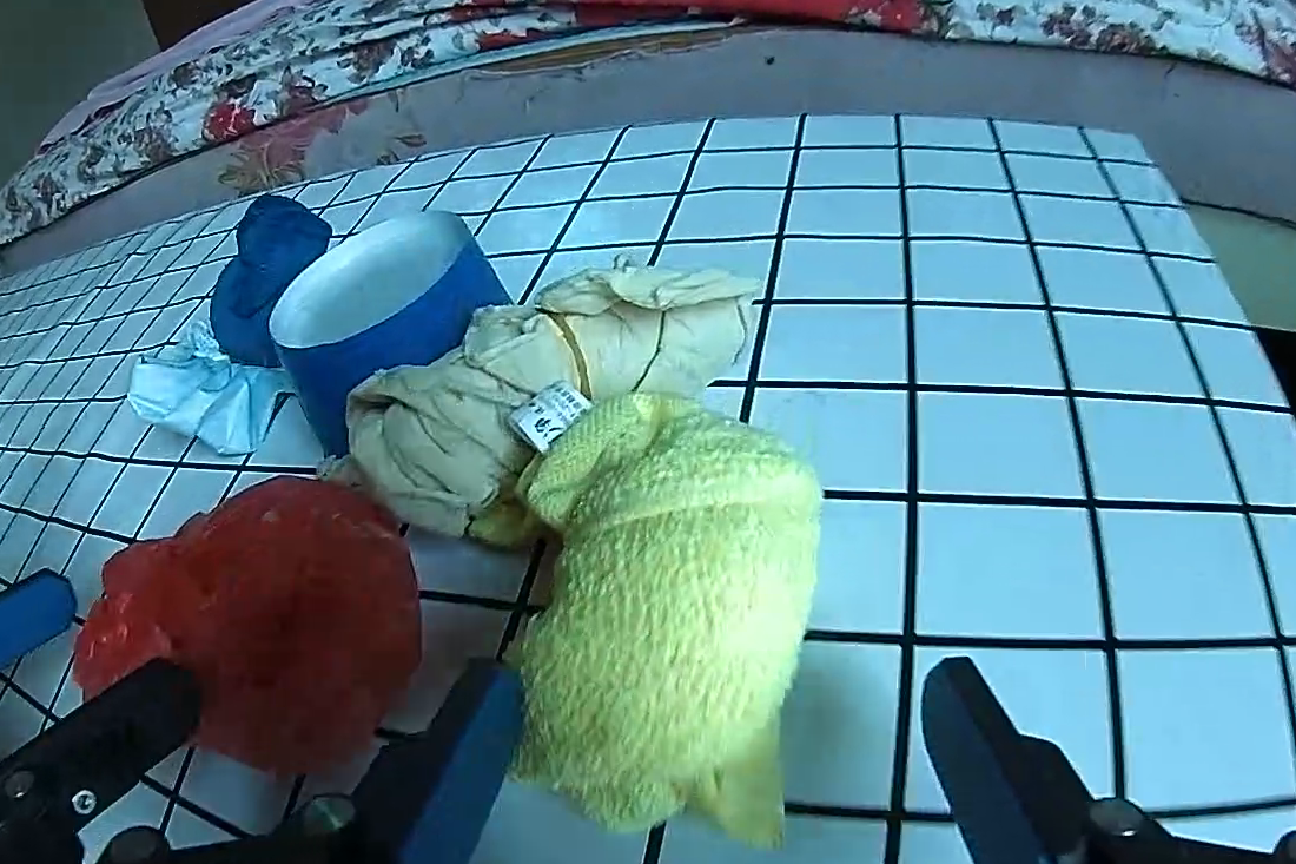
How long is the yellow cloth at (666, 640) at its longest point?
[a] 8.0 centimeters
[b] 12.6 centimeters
a

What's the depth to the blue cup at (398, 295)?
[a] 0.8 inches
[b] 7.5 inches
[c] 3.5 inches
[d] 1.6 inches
b

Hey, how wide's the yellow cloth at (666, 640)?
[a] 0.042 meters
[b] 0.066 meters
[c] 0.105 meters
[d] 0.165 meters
a

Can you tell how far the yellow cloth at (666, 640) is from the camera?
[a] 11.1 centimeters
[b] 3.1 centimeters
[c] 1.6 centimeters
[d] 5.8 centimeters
a

